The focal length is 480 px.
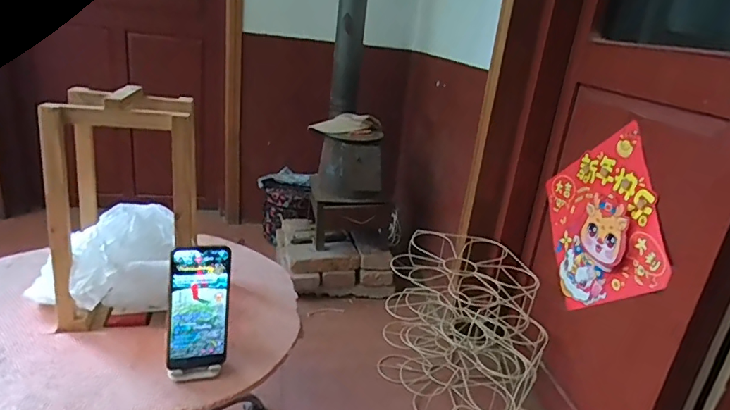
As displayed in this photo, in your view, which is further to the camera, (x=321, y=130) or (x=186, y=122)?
(x=321, y=130)

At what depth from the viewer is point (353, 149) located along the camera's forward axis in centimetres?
144.1

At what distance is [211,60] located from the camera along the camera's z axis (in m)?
1.74

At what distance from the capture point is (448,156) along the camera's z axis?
4.729 feet

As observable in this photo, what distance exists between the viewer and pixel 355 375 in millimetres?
1245

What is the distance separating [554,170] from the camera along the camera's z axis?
1208 mm

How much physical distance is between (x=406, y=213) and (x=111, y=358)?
1214mm

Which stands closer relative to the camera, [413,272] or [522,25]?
[522,25]

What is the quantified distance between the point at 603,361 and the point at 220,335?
0.83 meters

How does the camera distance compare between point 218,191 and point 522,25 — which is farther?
point 218,191

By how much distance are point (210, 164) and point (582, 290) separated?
1448 mm

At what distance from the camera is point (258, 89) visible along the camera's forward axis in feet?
5.66

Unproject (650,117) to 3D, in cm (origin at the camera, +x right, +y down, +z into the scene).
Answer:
(53.5, -16.4, 89.4)

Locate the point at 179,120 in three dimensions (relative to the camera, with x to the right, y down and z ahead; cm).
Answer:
(-25.2, -11.5, 64.7)

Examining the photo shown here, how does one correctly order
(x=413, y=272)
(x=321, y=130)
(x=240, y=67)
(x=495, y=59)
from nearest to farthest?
(x=495, y=59)
(x=413, y=272)
(x=321, y=130)
(x=240, y=67)

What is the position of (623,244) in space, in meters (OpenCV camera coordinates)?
(0.505, 0.077, 0.934)

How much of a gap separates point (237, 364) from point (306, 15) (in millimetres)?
1222

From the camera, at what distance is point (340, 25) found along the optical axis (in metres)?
1.51

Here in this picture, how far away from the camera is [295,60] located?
1633mm

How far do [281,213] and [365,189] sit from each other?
1.533ft

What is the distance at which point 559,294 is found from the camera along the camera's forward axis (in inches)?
45.46

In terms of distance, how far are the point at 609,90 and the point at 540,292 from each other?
493 millimetres

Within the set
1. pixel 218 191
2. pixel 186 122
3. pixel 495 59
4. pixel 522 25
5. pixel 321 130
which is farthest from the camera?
pixel 218 191
